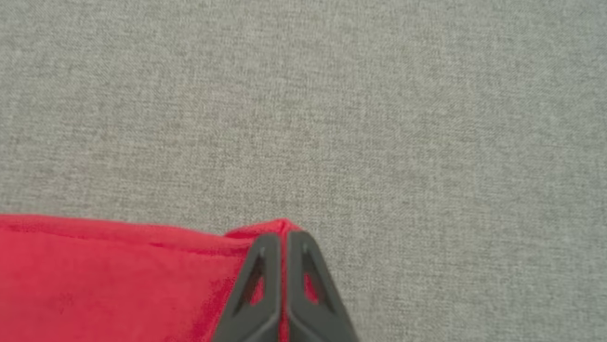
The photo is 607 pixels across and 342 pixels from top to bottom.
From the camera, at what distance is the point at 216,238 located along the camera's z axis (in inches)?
6.06

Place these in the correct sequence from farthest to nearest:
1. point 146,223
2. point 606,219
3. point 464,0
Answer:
point 464,0
point 606,219
point 146,223

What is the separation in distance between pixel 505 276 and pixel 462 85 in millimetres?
80

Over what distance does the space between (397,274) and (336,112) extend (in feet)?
0.217

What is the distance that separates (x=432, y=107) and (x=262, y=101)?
6.8cm

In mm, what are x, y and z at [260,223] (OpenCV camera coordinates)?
(-15, 19, 160)

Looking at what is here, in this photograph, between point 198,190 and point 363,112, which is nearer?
point 198,190

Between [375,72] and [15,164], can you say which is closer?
[15,164]

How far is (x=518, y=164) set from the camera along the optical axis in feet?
0.611

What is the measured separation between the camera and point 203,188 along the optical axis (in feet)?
0.535

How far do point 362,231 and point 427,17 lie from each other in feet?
0.351

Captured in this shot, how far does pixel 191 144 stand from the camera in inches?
6.67

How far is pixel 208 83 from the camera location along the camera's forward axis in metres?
0.182

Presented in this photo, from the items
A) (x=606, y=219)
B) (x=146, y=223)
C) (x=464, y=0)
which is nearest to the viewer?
(x=146, y=223)

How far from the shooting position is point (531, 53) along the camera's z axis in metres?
0.212

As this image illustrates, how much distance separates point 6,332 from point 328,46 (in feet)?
0.521

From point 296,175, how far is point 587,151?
4.71 inches

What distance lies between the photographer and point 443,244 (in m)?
0.168

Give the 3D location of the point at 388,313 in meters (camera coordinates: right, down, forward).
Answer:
(0.029, 0.048, 0.155)

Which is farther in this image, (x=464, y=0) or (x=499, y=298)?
(x=464, y=0)

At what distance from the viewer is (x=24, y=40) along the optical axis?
17.9 centimetres

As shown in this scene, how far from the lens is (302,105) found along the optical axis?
18.3 cm

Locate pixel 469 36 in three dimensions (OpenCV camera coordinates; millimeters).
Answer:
(72, -58, 212)
